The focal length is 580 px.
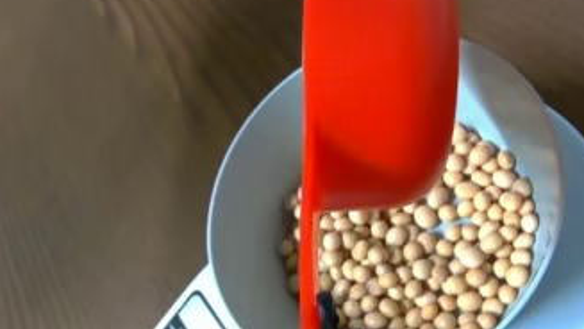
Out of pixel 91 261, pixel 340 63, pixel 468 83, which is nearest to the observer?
pixel 340 63

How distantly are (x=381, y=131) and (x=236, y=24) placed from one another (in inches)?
11.48

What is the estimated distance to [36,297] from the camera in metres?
0.366

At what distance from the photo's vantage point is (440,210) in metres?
0.209

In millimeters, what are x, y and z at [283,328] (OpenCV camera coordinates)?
(-3, 56, 198)

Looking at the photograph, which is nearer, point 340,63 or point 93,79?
point 340,63

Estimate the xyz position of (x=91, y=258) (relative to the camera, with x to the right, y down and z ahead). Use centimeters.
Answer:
(-12.3, 5.8, 35.5)

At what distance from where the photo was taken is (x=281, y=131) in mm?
226

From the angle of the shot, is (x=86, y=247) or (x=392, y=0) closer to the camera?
(x=392, y=0)

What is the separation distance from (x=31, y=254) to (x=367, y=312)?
271 millimetres

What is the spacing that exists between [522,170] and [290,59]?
0.584 feet

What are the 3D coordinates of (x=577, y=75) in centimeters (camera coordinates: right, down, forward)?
(12.6, -3.9, 25.4)

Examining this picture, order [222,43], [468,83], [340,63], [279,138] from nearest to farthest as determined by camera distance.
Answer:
[340,63] < [468,83] < [279,138] < [222,43]

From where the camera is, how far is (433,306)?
0.194m

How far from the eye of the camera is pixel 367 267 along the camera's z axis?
20.9 centimetres

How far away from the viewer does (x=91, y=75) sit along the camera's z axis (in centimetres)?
43.6

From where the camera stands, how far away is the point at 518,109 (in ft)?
0.575

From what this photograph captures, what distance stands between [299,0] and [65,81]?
20.3cm

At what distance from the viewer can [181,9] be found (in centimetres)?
41.6

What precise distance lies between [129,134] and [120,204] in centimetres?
5.0

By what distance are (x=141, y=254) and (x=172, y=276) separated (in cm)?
2.9

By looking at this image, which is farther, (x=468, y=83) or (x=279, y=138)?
(x=279, y=138)

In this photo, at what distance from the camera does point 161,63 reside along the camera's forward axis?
0.402m
